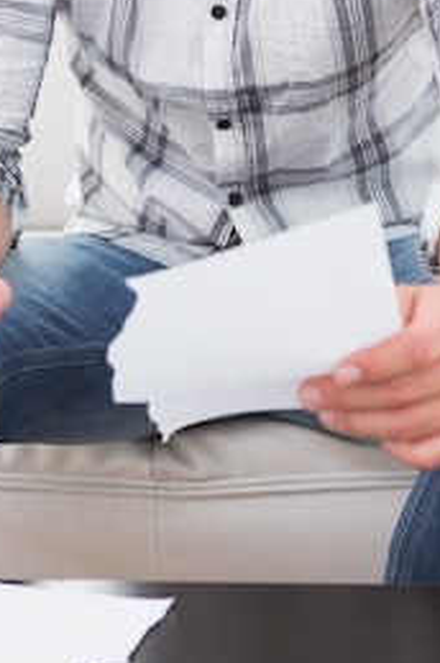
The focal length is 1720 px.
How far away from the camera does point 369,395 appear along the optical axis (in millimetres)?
937

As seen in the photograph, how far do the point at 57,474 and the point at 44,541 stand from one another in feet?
0.20

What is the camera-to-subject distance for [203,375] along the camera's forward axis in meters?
0.88

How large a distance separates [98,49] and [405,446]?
26.0 inches

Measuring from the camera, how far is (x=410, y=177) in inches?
59.6

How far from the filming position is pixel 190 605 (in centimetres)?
97

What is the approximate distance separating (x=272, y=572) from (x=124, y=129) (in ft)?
1.37

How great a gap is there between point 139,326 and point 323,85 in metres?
0.65

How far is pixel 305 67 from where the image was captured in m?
1.45

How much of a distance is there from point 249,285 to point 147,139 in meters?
0.73

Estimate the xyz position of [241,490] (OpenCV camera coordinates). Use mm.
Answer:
(18, 129, 1431)

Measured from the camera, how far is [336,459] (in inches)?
55.9

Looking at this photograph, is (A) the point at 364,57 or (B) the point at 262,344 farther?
(A) the point at 364,57

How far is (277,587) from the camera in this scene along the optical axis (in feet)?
3.26

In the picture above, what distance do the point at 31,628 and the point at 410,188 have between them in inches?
27.6

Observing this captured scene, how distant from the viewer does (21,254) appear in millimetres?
1488

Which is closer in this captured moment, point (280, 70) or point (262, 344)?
point (262, 344)

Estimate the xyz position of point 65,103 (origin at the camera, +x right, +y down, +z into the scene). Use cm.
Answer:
(-19, -27, 204)

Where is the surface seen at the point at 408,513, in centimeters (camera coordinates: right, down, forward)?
(13, 13, 124)

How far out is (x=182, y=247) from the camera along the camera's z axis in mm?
1544
